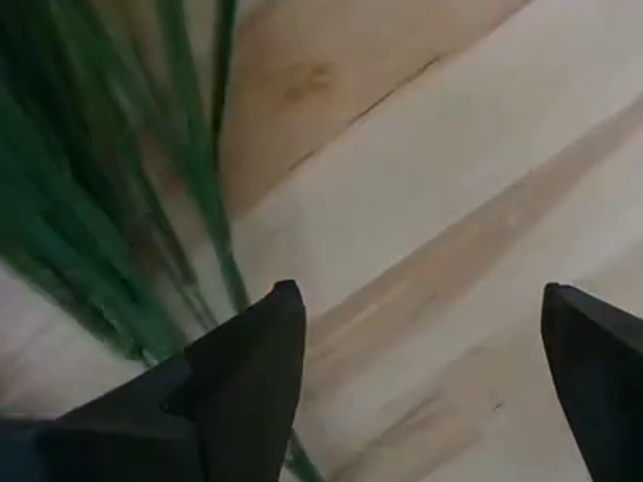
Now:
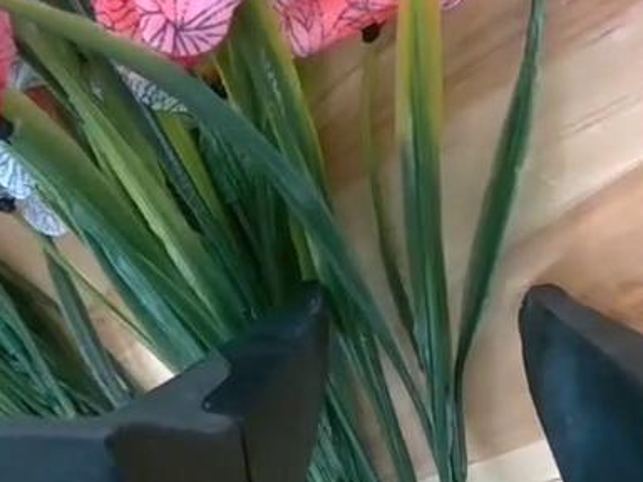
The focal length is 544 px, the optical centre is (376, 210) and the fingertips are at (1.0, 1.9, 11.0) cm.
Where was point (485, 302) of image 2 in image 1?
[226, 89]
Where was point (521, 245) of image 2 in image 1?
[239, 29]
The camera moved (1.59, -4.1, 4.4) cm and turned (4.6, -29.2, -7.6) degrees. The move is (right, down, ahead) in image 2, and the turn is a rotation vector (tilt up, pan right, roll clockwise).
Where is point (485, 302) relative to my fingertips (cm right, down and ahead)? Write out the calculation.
In image 1: (226, 89)
Lens distortion: small
With the camera's turn undone = (226, 89) rotated by (-4.6, 29.2, 7.6) degrees = (523, 135)
Shift in y = 135 − 302 = -167 px
Pixels from centre = 135 − 210 = -75 px
Depth = (focal length × move down − pixels from centre × move ahead) ÷ shift = (544 × (-4.1) − (-75) × 4.4) ÷ (-167) = (-2230.4 − (-330)) ÷ (-167) = -1900.4 ÷ (-167) = 11.4 cm
Right of the camera = (x − centre x) × depth ÷ focal length = (485 − 376) × 11.4 ÷ 544 = 2.3 cm
Down from the camera = (y − centre y) × depth ÷ focal length = (302 − 210) × 11.4 ÷ 544 = 1.9 cm
Offset = (right, down, depth) − fingertips = (2.3, 1.9, 11.4) − (1.0, 1.9, 11.0) = (1.3, 0.0, 0.4) cm
Between the fingers? yes
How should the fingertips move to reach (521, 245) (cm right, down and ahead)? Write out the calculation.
In image 1: (239, 29)
Lens distortion: small
With the camera's turn undone = (239, 29) rotated by (-4.6, 29.2, 7.6) degrees = (544, 77)
Shift in y = 77 − 245 = -168 px
Pixels from centre = 77 − 210 = -133 px
Depth = (focal length × move down − pixels from centre × move ahead) ÷ shift = (544 × (-4.1) − (-133) × 4.4) ÷ (-168) = (-2230.4 − (-585.2)) ÷ (-168) = -1645.2 ÷ (-168) = 9.8 cm
Right of the camera = (x − centre x) × depth ÷ focal length = (521 − 376) × 9.8 ÷ 544 = 2.6 cm
Down from the camera = (y − centre y) × depth ÷ focal length = (245 − 210) × 9.8 ÷ 544 = 0.6 cm
Offset = (right, down, depth) − fingertips = (2.6, 0.6, 9.8) − (1.0, 1.9, 11.0) = (1.6, -1.3, -1.2) cm
Between the fingers? maybe
